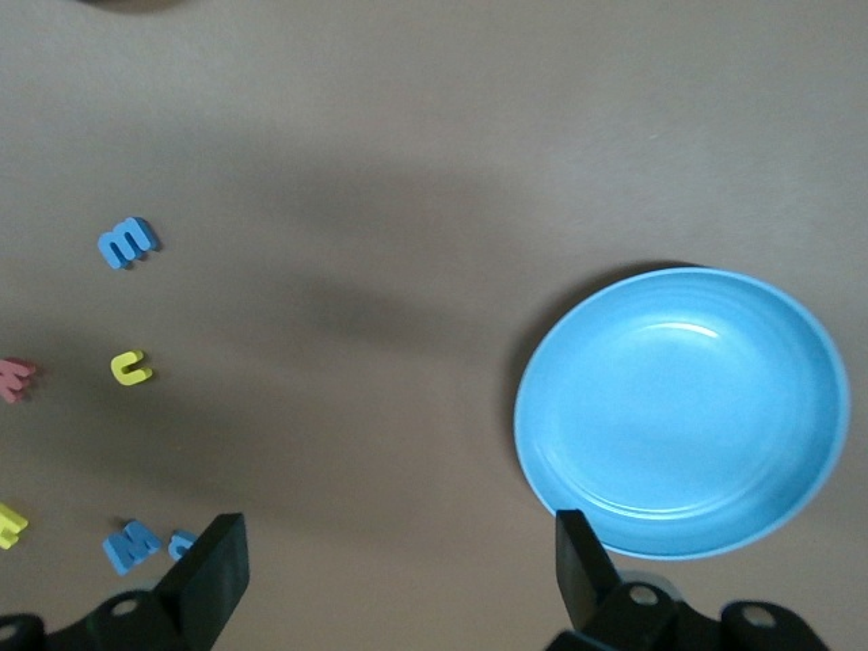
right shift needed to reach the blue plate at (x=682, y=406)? yes
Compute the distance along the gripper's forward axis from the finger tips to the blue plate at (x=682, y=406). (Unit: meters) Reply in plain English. Measured along the approach axis, the fingertips are short of the blue plate at (x=682, y=406) by 0.175 m.
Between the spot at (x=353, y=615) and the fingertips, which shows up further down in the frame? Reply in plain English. The spot at (x=353, y=615) is further down in the frame.
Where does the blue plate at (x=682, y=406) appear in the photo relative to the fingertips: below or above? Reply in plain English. In the photo, the blue plate at (x=682, y=406) is above the fingertips.
